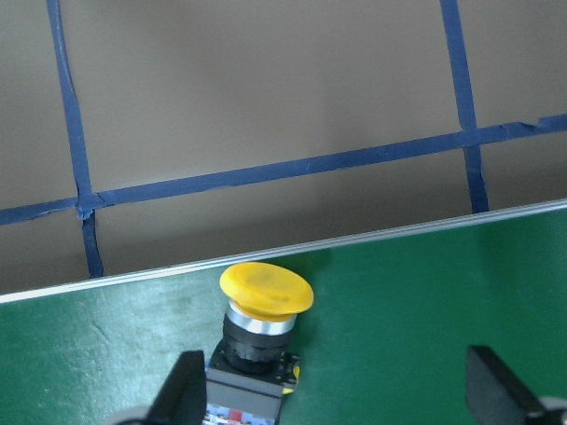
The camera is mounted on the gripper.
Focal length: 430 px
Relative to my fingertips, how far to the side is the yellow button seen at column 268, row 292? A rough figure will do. Left by 27 millimetres
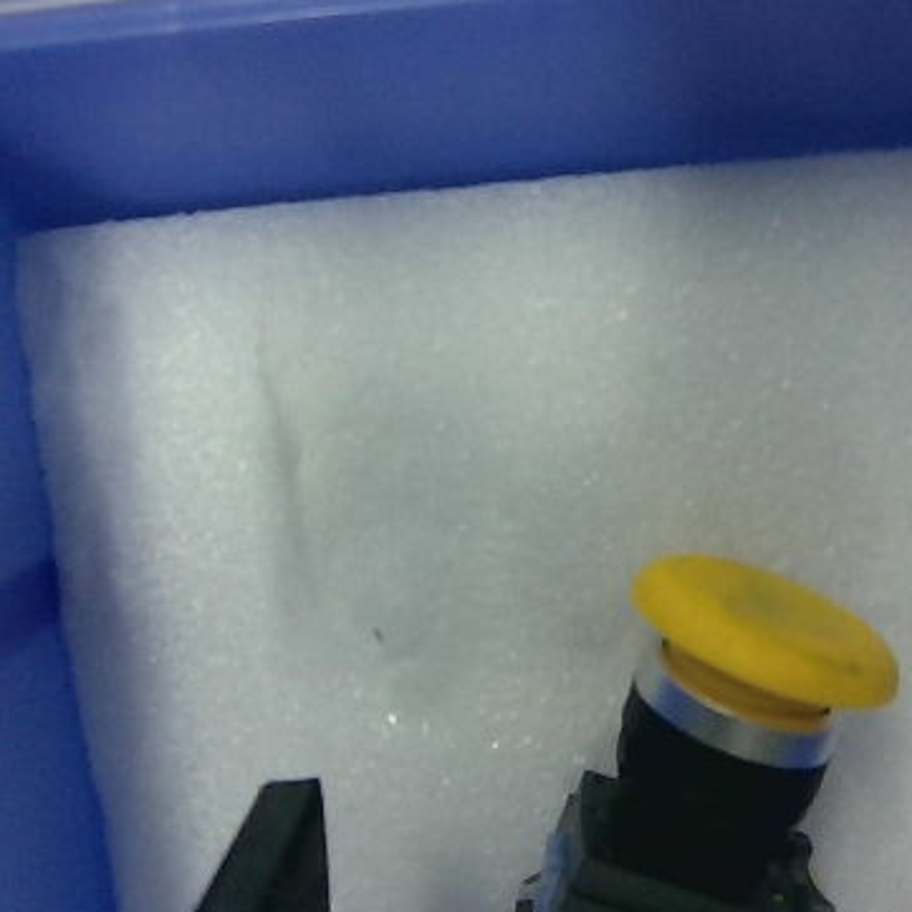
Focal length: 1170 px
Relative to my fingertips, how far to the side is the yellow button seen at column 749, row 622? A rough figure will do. Right by 11 millimetres
